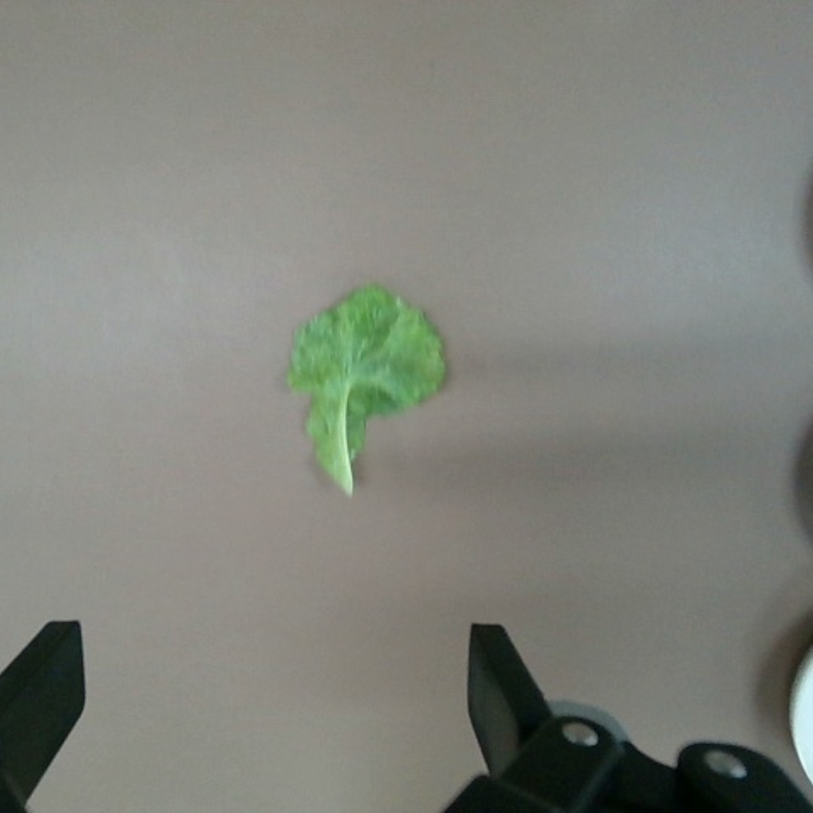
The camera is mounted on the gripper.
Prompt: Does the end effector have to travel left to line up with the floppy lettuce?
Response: no

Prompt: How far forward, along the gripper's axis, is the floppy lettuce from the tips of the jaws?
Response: 40.1 centimeters

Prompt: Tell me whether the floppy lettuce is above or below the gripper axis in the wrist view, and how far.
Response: up by 7.7 centimeters

